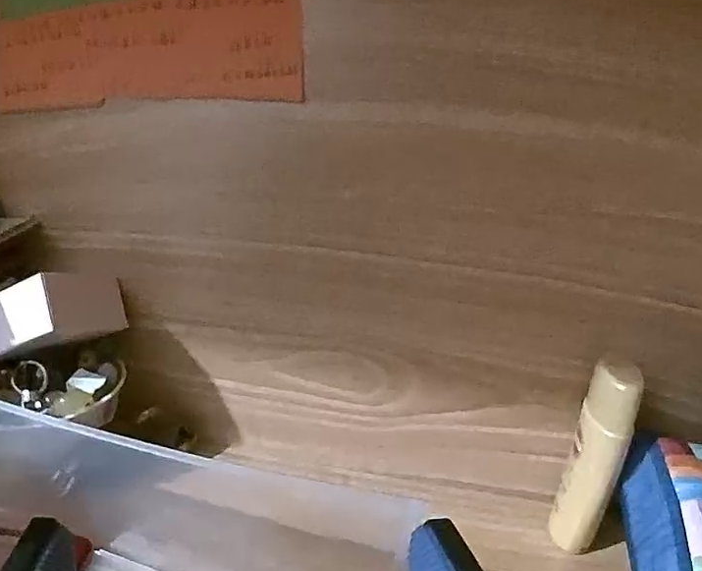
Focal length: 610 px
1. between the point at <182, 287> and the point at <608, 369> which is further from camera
The point at <182, 287>.
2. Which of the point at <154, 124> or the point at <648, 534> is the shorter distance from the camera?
The point at <648, 534>.
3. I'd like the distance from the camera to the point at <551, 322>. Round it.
31 cm.
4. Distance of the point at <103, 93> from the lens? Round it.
32 cm.
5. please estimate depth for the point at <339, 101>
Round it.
30 cm.
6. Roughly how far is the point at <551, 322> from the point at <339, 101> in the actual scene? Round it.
16 cm.
